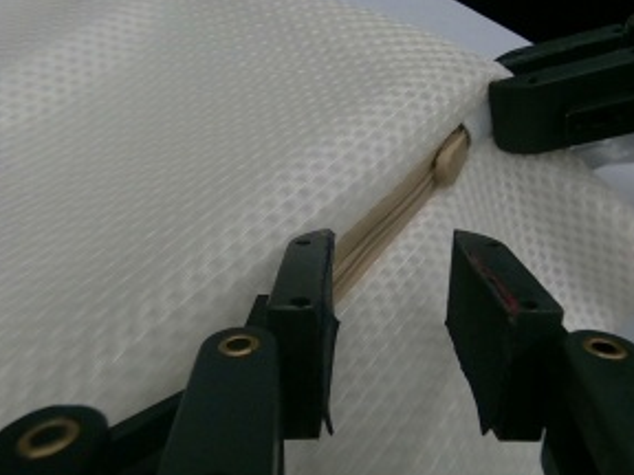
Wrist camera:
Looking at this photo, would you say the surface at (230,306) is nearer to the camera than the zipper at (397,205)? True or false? True.
